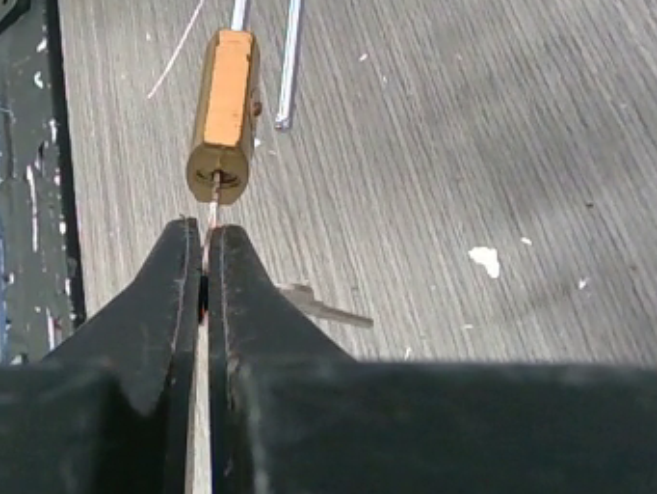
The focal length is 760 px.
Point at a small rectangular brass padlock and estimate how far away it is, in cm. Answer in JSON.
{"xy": [230, 109], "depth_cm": 14.2}
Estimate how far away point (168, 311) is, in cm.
9.6
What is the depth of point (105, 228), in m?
0.35
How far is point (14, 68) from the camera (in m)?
0.45
